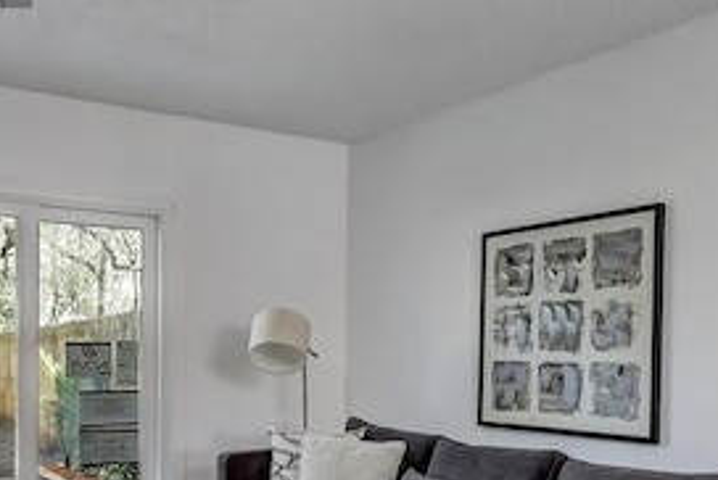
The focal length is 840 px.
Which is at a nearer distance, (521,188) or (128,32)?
(128,32)

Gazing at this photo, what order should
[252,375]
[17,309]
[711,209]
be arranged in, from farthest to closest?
[252,375] > [17,309] > [711,209]

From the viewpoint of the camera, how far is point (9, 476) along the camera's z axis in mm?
3921

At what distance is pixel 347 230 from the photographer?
17.4 ft

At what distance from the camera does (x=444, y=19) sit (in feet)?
11.5

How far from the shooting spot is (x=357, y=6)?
11.0ft

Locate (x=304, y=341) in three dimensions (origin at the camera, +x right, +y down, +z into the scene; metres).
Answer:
(-0.29, 0.54, 4.37)

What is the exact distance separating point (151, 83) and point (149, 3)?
3.02 ft

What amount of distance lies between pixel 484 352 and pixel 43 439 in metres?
2.26

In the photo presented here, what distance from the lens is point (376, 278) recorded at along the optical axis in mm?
5039

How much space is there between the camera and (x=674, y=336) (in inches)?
137

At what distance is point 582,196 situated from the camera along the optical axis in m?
3.92

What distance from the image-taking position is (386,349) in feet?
16.0

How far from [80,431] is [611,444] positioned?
2565mm

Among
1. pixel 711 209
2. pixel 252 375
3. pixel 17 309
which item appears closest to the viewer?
pixel 711 209

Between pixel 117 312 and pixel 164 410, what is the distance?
0.59 meters

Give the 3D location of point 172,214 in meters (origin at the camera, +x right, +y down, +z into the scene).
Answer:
(-1.03, -0.13, 4.60)

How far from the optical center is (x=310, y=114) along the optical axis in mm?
4737

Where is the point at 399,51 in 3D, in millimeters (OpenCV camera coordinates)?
(156, -796, 3830)

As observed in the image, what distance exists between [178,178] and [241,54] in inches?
43.4

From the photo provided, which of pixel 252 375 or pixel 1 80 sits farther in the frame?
pixel 252 375

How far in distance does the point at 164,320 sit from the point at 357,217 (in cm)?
141
